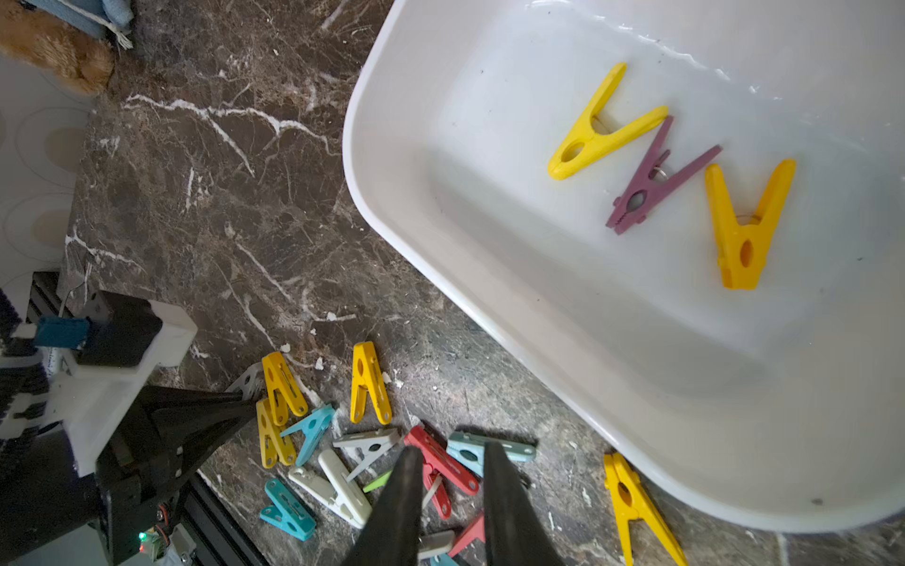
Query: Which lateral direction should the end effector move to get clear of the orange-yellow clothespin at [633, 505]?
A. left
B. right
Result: A.
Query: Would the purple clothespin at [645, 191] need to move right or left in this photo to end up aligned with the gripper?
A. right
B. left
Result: B.
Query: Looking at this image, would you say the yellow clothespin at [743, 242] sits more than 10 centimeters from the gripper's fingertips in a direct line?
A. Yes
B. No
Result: A.
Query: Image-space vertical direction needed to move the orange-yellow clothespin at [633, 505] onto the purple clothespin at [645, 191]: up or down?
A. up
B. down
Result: A.
